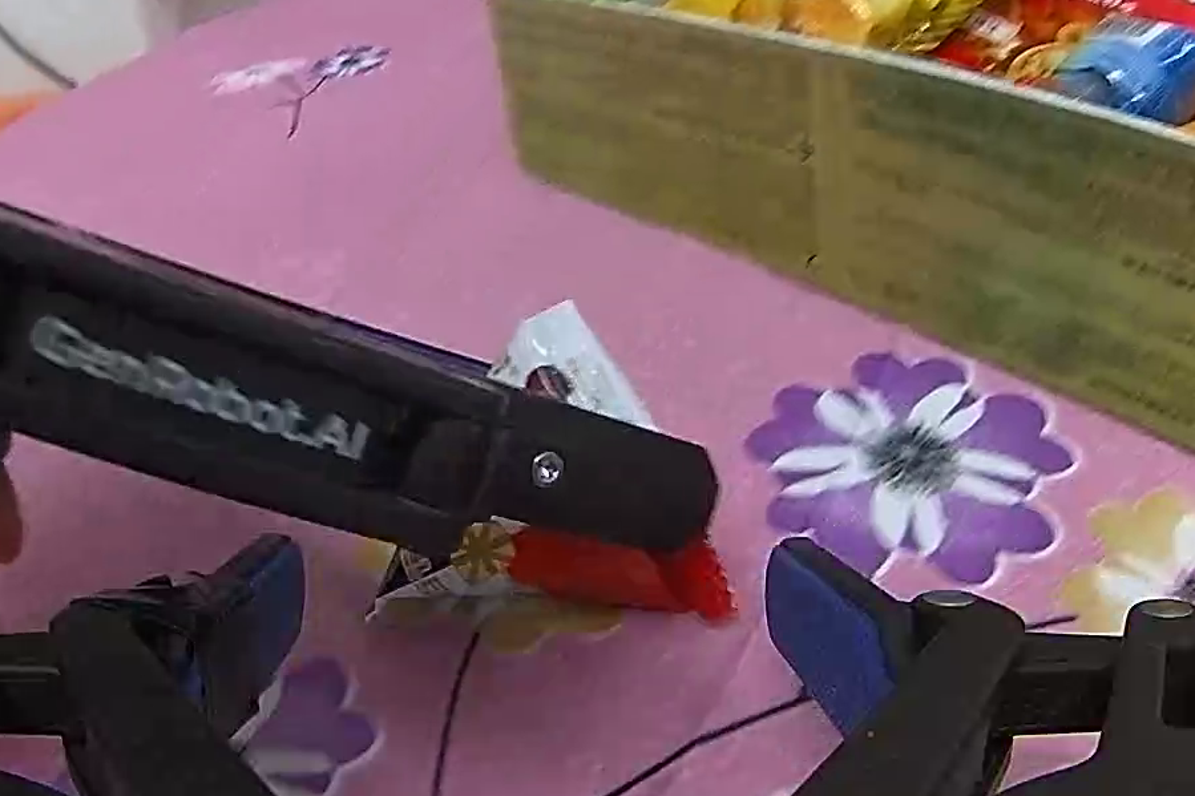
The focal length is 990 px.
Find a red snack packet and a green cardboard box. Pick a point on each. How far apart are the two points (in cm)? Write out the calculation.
Red snack packet: pixel (569, 566), depth ≈ 17.3 cm
Green cardboard box: pixel (1167, 278), depth ≈ 17.2 cm
Difference across the image ≈ 13.3 cm
Depth difference = 17.3 - 17.2 = 0.1 cm
Distance = √(difference across the image² + depth difference²) = √(13.3² + 0.1²) = 13.3 cm
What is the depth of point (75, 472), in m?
0.24
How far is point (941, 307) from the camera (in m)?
0.23
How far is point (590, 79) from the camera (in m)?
0.29
